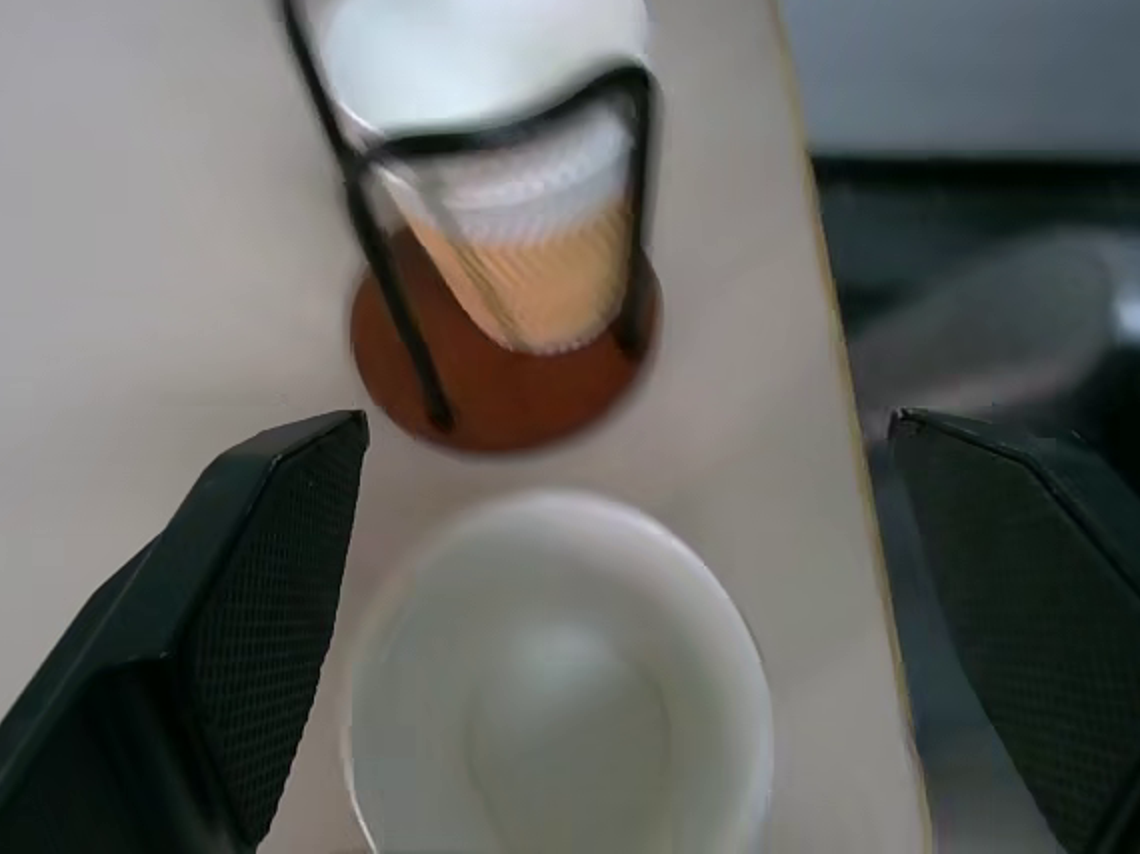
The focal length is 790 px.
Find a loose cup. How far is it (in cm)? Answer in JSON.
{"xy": [557, 685], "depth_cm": 20.7}
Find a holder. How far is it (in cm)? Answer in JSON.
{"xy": [483, 137], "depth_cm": 15.4}
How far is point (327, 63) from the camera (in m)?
0.185
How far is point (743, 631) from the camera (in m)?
0.146
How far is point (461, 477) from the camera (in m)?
0.248
